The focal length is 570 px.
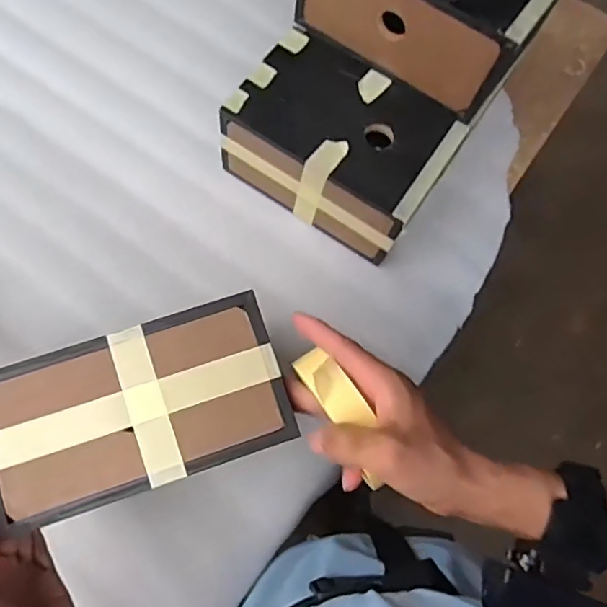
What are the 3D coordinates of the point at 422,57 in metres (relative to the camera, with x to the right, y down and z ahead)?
(0.111, -0.232, 0.532)

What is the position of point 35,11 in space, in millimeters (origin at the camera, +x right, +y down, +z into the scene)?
(-350, -382, 699)

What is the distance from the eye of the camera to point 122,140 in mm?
640

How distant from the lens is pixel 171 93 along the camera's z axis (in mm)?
667

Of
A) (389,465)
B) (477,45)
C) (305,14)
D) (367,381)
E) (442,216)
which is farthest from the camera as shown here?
(442,216)

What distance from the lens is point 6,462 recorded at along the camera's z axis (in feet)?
1.22

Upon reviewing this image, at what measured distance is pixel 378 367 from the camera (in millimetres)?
390

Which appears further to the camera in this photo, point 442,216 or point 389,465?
point 442,216

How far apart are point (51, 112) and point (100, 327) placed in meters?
0.27

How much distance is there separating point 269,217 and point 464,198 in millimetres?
219

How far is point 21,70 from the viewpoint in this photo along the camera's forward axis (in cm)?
65.0

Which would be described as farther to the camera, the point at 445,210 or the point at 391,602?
the point at 445,210

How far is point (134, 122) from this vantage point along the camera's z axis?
2.134ft

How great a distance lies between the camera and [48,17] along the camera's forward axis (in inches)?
27.49

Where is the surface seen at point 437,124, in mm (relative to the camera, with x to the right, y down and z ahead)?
(129, -175, 555)

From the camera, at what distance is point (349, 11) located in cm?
53.7

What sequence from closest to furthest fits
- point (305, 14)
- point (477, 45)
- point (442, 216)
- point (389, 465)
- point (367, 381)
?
point (389, 465), point (367, 381), point (477, 45), point (305, 14), point (442, 216)

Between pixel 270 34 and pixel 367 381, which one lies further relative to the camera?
pixel 270 34

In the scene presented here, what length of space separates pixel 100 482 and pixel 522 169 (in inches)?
23.38

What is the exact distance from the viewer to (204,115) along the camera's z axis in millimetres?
655

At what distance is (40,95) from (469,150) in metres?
0.51

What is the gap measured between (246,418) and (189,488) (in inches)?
6.60

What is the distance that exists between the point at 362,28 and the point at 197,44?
248 millimetres
